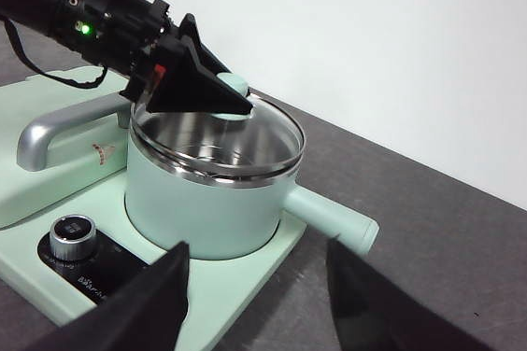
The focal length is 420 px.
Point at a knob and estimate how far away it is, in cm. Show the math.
Pixel: (74, 230)
Edge pixels: (72, 215), (72, 260)
Apparent size = 260 - 215 = 45 px
Real size ≈ 3.6 cm
Depth = focal length × real size / apparent size = 420 × 3.6 / 45 = 33.6 cm
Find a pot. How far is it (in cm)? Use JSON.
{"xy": [210, 177], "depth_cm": 31.6}
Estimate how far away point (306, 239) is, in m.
0.494
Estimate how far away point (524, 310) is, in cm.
47.8
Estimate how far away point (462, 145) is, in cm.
68.7
